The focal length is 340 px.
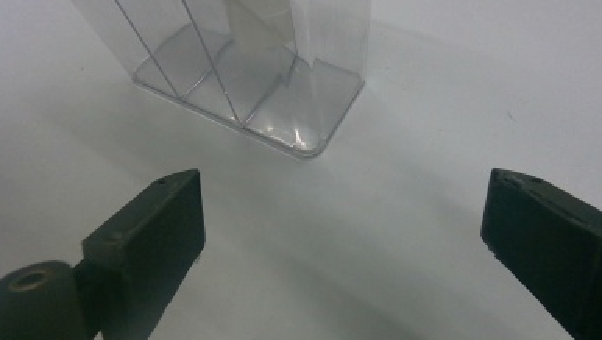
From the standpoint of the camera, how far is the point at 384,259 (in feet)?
0.435

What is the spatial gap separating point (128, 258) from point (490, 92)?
17.2 cm

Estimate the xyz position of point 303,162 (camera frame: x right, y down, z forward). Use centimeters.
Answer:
(0.1, -0.3, 15.9)

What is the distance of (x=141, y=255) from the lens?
6.7cm

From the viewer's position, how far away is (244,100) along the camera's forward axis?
14.6 centimetres

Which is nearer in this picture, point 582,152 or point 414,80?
point 582,152

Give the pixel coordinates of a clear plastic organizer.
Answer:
(250, 64)

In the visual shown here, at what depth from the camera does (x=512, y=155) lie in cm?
14.8

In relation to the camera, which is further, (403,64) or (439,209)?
(403,64)

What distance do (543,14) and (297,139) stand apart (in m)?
0.163

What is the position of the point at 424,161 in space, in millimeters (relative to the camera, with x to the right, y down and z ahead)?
(56, -4, 151)

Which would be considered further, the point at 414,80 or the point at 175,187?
the point at 414,80

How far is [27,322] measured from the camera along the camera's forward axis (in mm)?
50

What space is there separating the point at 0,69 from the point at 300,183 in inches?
8.37

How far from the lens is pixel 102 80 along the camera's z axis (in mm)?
203

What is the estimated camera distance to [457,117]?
161 mm

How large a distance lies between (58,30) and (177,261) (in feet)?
0.775

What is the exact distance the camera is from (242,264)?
0.139 m
